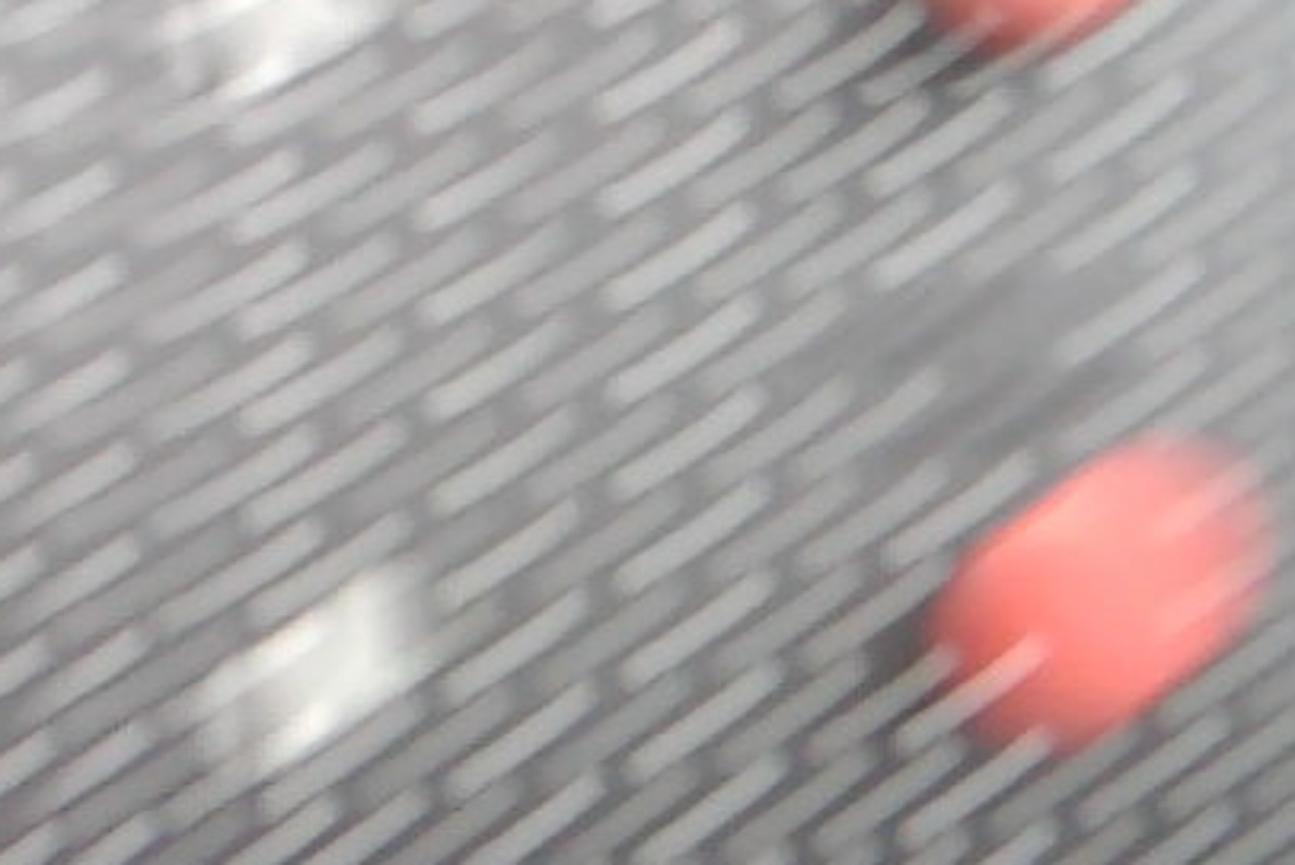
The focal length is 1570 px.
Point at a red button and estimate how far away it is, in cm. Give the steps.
Location: (1121, 579)
Edges: (969, 694), (1251, 490)
Span in the image = sqrt((1251 - 969)**2 + (694 - 490)**2) = 348 px
Real span ~ 6.2 cm
Depth = focal length * real span / span in the image = 1570 * 6.2 / 348 = 28.0 cm
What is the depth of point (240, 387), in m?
0.268
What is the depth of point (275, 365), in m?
0.269
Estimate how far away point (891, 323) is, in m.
0.278
